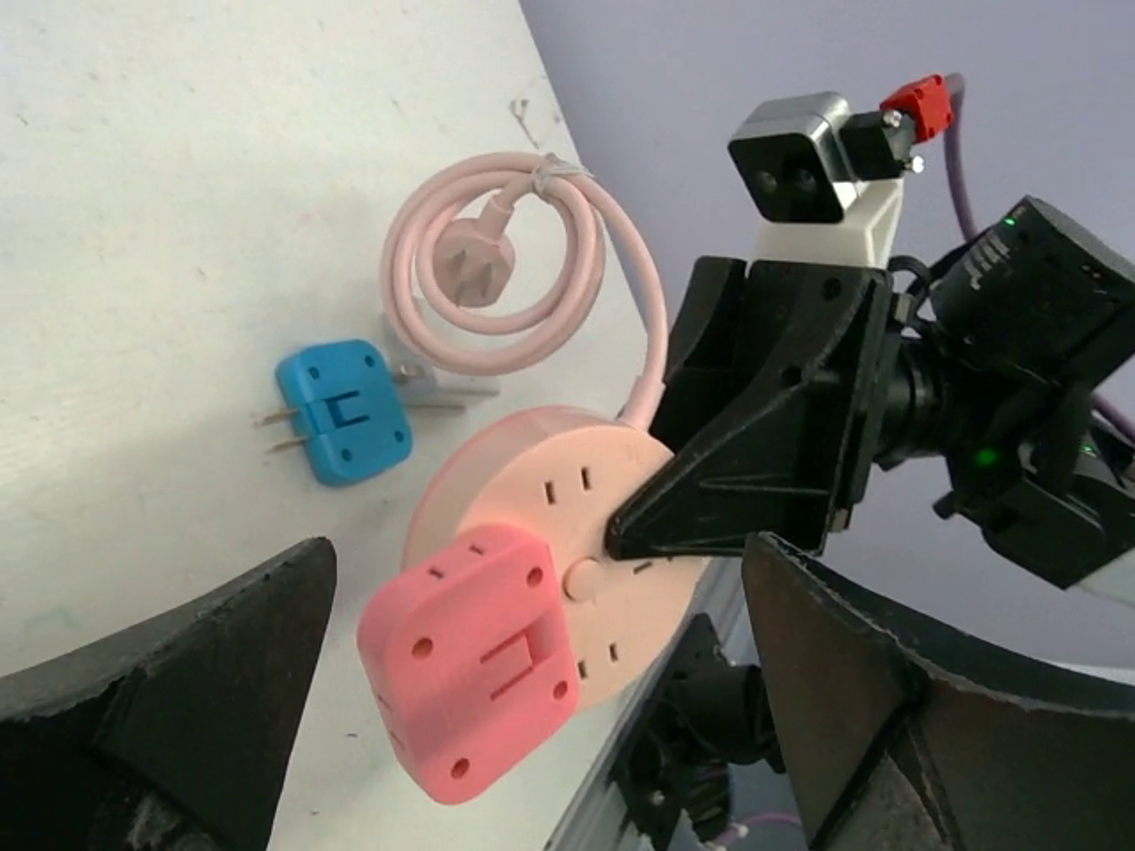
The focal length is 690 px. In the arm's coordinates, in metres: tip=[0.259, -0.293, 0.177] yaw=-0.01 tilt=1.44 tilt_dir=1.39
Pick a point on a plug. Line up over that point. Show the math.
Plug: pixel (470, 660)
Going straight down, the gripper lands at: (419, 576)
Error right in the picture ≈ 0.021 m
Error up in the picture ≈ -0.017 m
Picture right, in the arm's axes = (cos(yaw), sin(yaw)) = (cos(-0.01), sin(-0.01)) = (1.000, -0.010)
Picture up, in the arm's axes = (-sin(yaw), cos(yaw)) = (0.010, 1.000)
Move = error right × picture right + error up × picture up = 0.021 × (1.000, -0.010) + (-0.017) × (0.010, 1.000) = (0.021, -0.017) m
New position = tip + move = (0.259, -0.293) + (0.021, -0.017) = (0.280, -0.310) m
Length of the move = √(0.021² + (-0.017)²) = 0.027 m
Lined up to begin with (within 0.02 m)? 0.027 ≥ 0.02, so no
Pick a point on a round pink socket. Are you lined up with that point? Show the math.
Round pink socket: pixel (532, 488)
Going straight down, the gripper lands at: (419, 576)
Error right in the picture ≈ 0.029 m
Error up in the picture ≈ 0.031 m
Picture right, in the arm's axes = (cos(yaw), sin(yaw)) = (cos(-0.01), sin(-0.01)) = (1.000, -0.010)
Picture up, in the arm's axes = (-sin(yaw), cos(yaw)) = (0.010, 1.000)
Move = error right × picture right + error up × picture up = 0.029 × (1.000, -0.010) + 0.031 × (0.010, 1.000) = (0.029, 0.031) m
New position = tip + move = (0.259, -0.293) + (0.029, 0.031) = (0.288, -0.262) m
Length of the move = √(0.029² + 0.031²) = 0.042 m
Lined up (within 0.02 m)? 0.042 ≥ 0.02, so no
